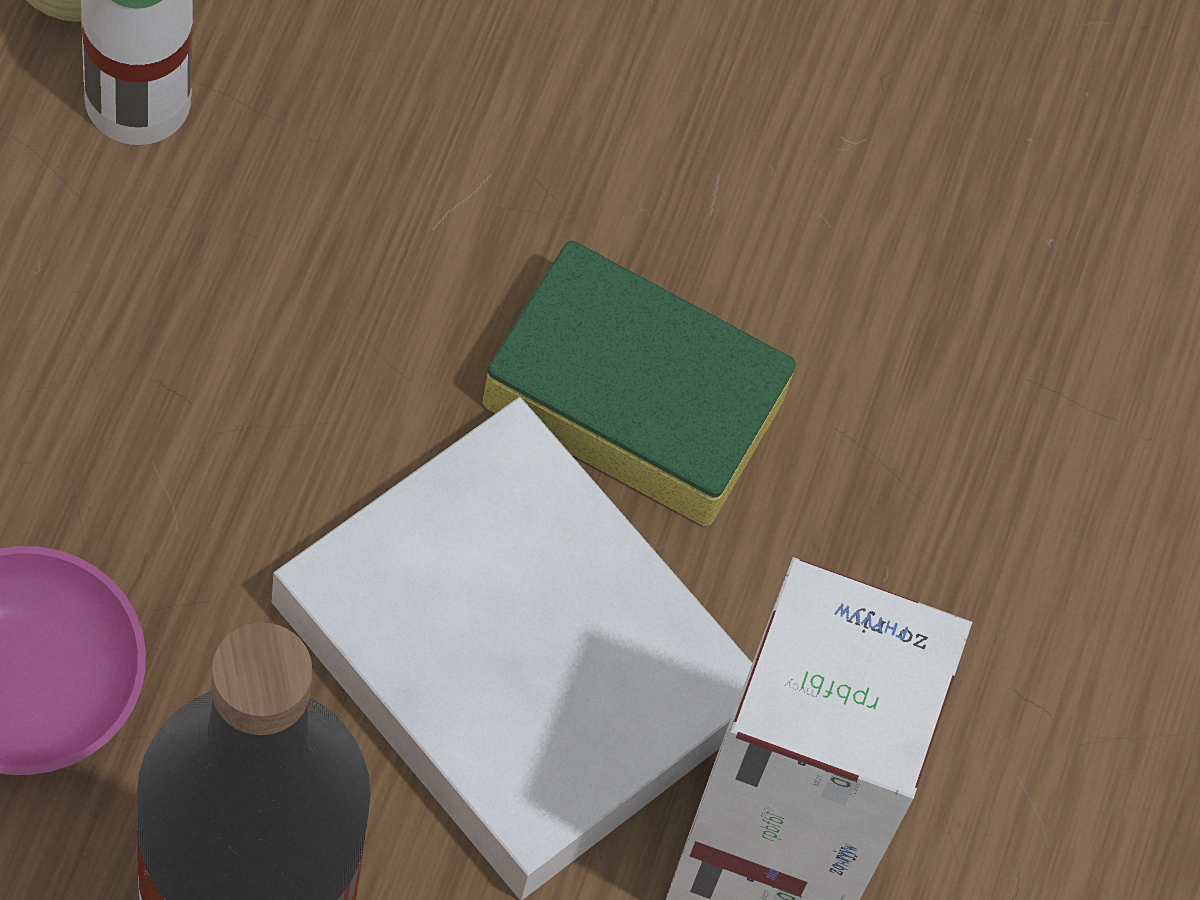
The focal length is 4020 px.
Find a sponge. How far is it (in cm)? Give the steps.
Pixel: (640, 381)
Edge pixels: (519, 317), (756, 446)
Span in pixels = √((756 − 519)² + (446 − 317)²) = 270 px
Real span ≈ 10.5 cm
Distance = focal length × real span / span in pixels = 4020 × 10.5 / 270 = 156.3 cm
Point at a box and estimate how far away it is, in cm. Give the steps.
Pixel: (822, 743)
Edge pixels: (728, 727), (914, 795)
Span in pixels = √((914 − 728)² + (795 − 727)²) = 198 px
Real span ≈ 6.5 cm
Distance = focal length × real span / span in pixels = 4020 × 6.5 / 198 = 132.0 cm
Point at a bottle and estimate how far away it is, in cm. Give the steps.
Pixel: (253, 785)
Edge pixels: (142, 761), (364, 761)
Span in pixels = 364 − 142 = 222 px
Real span ≈ 7.2 cm
Distance = focal length × real span / span in pixels = 4020 × 7.2 / 222 = 130.4 cm
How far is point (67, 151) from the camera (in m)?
1.607
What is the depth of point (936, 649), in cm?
134.0
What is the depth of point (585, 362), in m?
1.553
